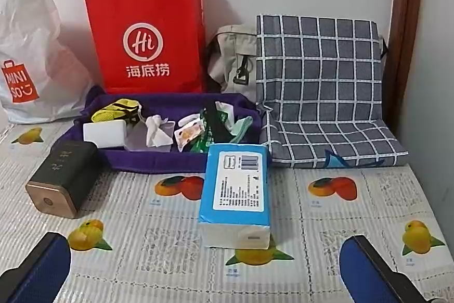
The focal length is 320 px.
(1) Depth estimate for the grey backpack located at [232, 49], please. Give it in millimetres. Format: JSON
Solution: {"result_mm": 648}
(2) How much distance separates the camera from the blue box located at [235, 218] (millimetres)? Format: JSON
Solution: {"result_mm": 383}
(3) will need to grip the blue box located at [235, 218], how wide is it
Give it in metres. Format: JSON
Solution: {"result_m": 0.086}
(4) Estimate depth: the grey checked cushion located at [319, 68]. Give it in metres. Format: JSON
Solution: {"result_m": 0.585}
